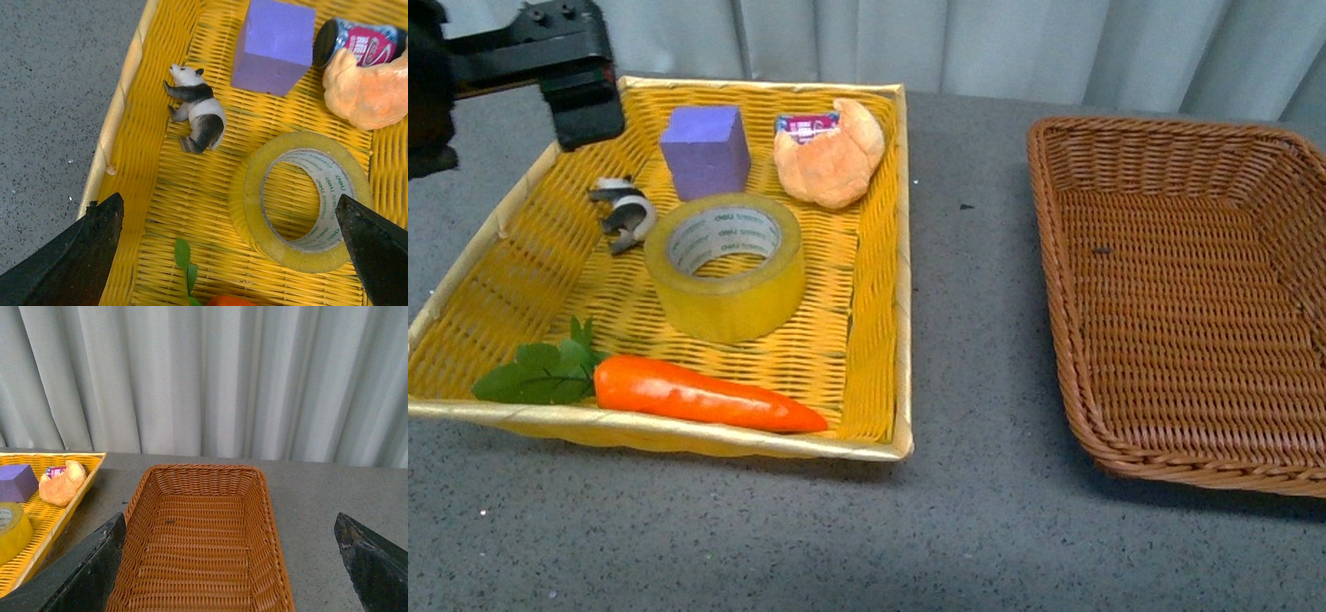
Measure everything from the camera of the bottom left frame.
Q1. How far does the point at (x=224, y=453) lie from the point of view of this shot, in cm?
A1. approx. 72.4 cm

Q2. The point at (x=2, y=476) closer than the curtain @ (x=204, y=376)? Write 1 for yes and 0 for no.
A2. 1

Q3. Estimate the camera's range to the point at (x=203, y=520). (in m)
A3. approx. 0.474 m

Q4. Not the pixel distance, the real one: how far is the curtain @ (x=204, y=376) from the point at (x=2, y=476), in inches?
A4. approx. 19.0 in

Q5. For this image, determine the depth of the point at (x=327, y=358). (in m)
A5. approx. 0.568 m

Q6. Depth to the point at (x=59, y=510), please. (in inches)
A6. approx. 20.0 in

